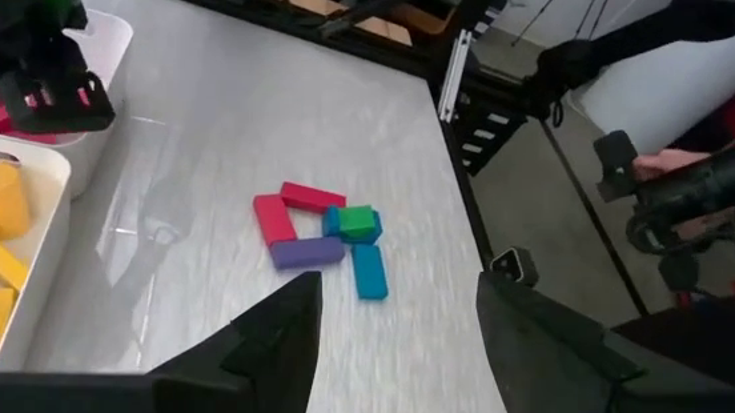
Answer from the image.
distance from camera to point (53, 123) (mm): 251
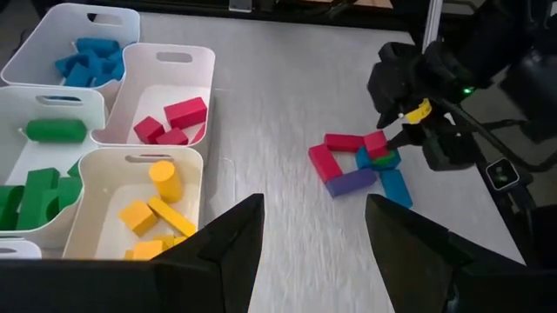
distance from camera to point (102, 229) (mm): 352
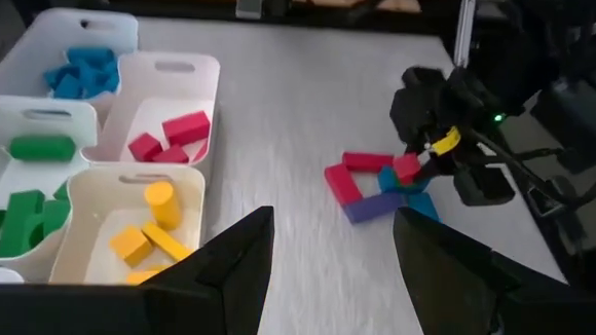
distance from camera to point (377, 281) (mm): 396
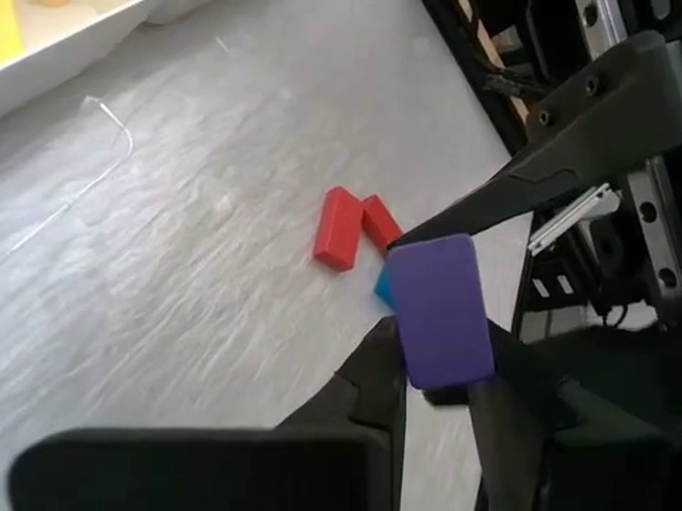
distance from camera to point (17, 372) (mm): 212
